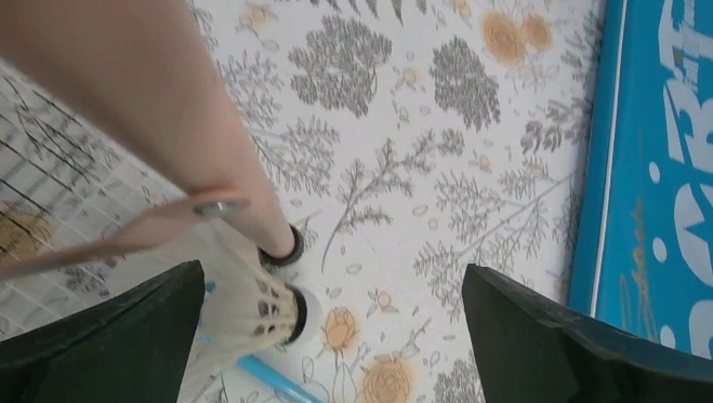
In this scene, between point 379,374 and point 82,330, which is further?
point 379,374

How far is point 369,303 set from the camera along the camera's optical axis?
9.33 inches

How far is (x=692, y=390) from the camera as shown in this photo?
0.06 metres

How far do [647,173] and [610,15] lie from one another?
0.14 metres

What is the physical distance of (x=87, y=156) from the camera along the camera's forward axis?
18.7 centimetres

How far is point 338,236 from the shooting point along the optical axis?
0.24m

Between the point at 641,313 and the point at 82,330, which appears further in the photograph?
the point at 641,313

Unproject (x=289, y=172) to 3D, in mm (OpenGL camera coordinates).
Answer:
(-34, 14, -231)

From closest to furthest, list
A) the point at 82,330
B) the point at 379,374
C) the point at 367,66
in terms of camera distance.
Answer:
the point at 82,330 < the point at 379,374 < the point at 367,66

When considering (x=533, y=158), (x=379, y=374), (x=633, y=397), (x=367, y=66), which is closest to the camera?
(x=633, y=397)

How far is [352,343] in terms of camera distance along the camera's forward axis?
0.23 m

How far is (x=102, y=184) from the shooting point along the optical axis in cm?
18.7

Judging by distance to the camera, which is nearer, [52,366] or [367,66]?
[52,366]

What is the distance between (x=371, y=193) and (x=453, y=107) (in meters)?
0.09

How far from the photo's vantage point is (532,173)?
1.054 ft

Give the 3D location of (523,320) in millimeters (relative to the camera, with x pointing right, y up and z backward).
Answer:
(37, -27, -105)

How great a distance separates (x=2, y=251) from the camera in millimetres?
165

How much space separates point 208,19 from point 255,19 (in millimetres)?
25

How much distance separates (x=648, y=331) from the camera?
0.33 m

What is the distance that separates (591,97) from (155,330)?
0.37 m

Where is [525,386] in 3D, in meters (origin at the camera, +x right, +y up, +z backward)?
(0.037, -0.041, -0.103)

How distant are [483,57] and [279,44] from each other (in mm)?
148

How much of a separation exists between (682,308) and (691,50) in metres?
0.25
